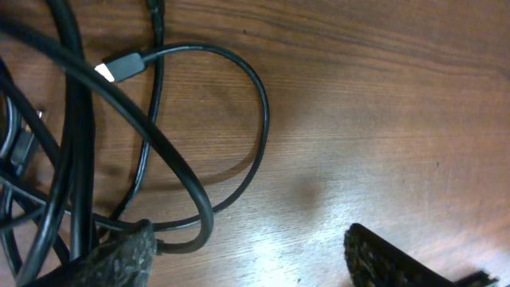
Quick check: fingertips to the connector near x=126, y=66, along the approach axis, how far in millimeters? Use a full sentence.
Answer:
Along where the gripper points, the separation between its tips and the connector near x=126, y=66 is 89mm.
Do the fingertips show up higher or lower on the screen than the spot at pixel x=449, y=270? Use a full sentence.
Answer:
In the image, the fingertips appear higher than the spot at pixel x=449, y=270.
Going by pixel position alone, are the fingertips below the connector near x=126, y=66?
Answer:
Yes.
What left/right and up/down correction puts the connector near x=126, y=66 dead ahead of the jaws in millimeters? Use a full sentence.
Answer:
In the wrist camera view, aligning the jaws with the connector near x=126, y=66 takes a move of 77mm left and 46mm up.
